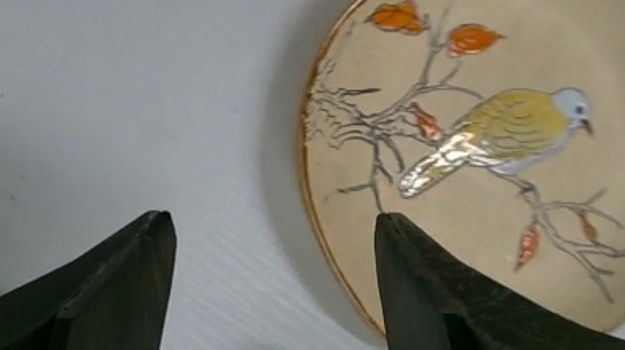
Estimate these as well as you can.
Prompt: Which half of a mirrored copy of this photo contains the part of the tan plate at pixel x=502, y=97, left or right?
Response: Left.

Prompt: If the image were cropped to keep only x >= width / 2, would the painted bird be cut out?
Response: No.

